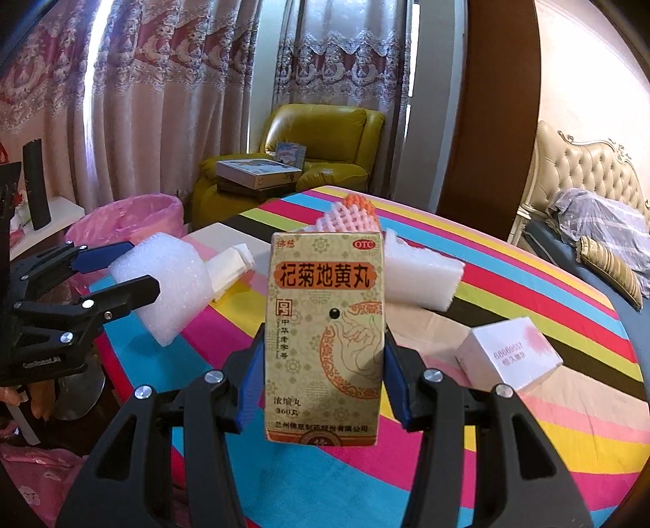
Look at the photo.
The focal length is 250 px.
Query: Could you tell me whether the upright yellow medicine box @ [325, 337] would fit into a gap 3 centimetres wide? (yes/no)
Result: No.
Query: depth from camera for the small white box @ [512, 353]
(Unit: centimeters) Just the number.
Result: 15.0
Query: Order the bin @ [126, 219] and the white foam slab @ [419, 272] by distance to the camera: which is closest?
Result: white foam slab
